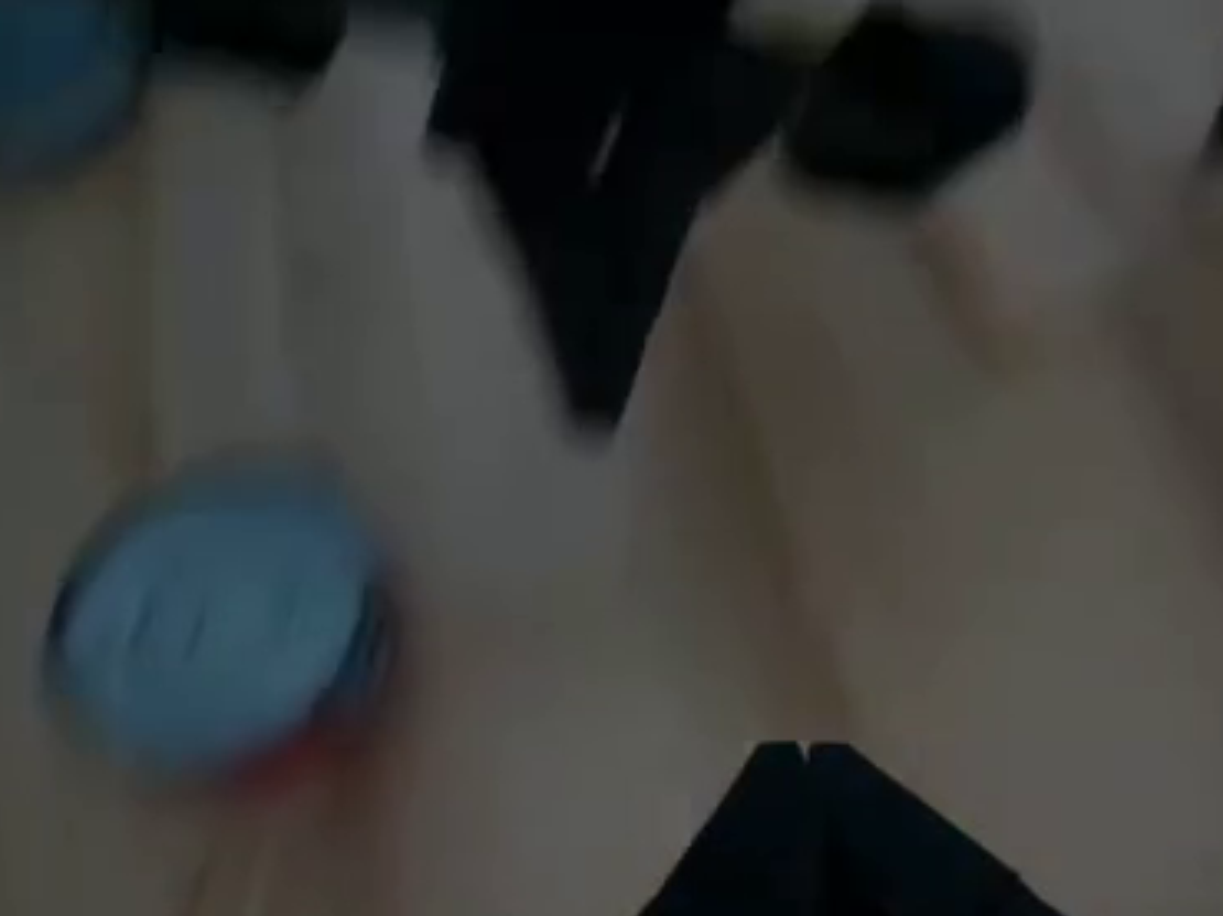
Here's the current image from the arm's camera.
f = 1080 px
Question: I'd like to know the width of the can at pixel 216,639. Tell me briefly.
Answer: Maybe 8.3 cm.

Question: For this image, determine the depth of the can at pixel 216,639. Answer in a sentence.
Answer: The camera is 27.6 cm from the can at pixel 216,639.

